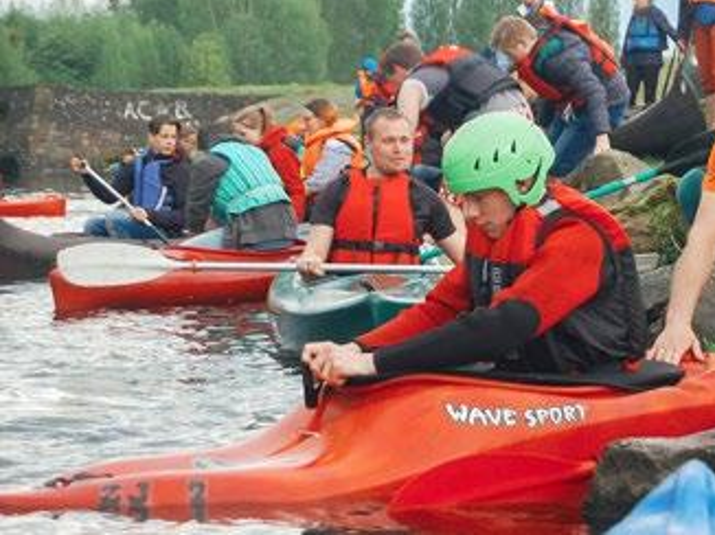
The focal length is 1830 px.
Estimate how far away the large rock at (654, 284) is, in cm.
772.7
